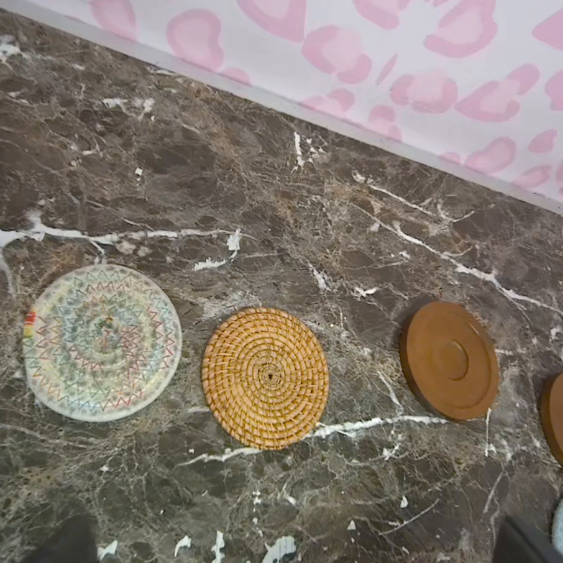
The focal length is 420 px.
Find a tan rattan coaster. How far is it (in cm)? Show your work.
Position in the image: (263, 357)
Edge pixels: (227, 319), (305, 435)
Apparent size = √((305 − 227)² + (435 − 319)²) = 140 px
True size ≈ 10.6 cm
Depth = focal length × true size ÷ apparent size = 420 × 10.6 ÷ 140 = 31.8 cm
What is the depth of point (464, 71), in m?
0.433
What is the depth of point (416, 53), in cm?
42.0
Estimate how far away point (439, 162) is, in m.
0.513
